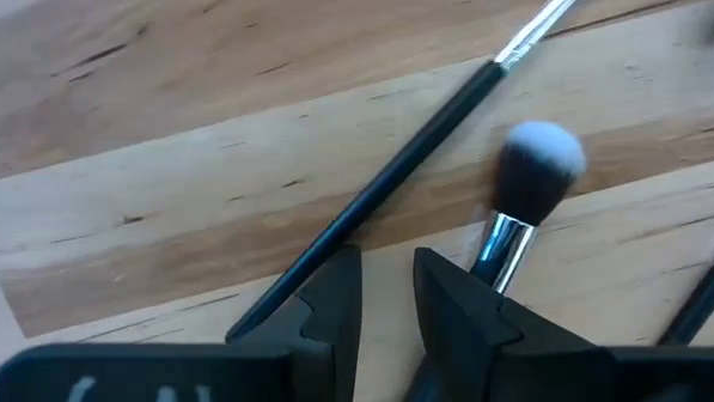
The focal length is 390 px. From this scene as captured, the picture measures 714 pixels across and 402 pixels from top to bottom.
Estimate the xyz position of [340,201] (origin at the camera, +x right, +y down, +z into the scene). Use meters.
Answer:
(-0.005, 0.000, 0.106)

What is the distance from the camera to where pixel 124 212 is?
0.339ft

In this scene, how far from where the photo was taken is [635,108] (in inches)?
4.14

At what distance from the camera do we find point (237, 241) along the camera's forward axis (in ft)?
0.351

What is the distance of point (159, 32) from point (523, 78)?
0.093 metres

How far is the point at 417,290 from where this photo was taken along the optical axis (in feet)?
0.322

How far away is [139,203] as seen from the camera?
103mm

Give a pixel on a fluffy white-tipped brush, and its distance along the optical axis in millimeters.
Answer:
(534, 166), 103 millimeters

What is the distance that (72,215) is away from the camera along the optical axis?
0.337 feet

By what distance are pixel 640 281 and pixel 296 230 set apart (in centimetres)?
10.6

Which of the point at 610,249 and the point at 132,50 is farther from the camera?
the point at 610,249

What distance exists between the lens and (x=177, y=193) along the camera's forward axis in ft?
0.338

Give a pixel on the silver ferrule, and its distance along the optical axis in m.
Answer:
(499, 244), 0.108 m

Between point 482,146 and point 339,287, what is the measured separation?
0.187 feet

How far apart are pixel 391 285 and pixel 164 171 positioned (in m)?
0.070

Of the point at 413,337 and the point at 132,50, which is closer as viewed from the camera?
the point at 132,50

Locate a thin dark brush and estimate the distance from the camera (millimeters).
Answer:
(428,132), 101 millimeters

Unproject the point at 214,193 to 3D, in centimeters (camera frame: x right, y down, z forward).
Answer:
(-3.8, -0.2, 10.4)

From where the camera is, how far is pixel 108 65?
3.73 inches
